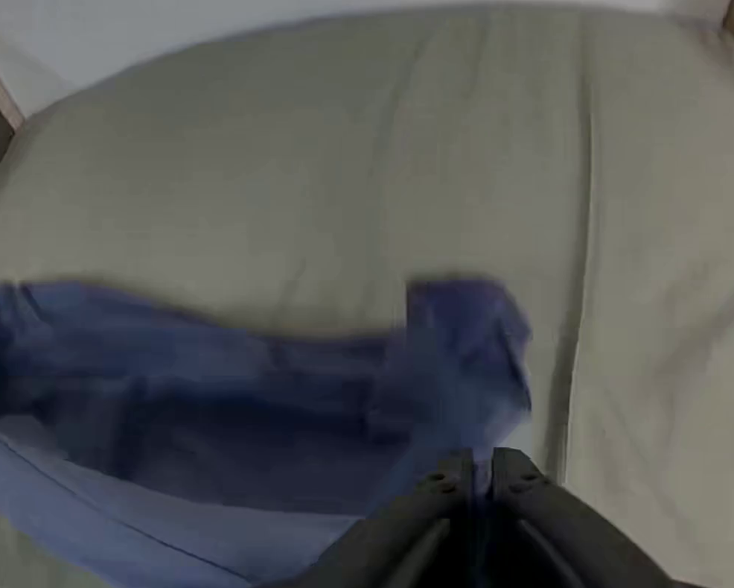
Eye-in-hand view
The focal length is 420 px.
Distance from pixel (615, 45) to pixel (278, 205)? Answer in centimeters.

45.0

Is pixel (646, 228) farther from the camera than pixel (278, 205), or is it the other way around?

pixel (278, 205)

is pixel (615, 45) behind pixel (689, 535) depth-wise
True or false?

True.

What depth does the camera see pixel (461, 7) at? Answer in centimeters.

51.3

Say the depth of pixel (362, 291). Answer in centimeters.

29.3

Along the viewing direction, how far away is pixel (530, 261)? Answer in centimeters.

27.5

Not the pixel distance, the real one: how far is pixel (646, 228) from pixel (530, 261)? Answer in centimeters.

10.0

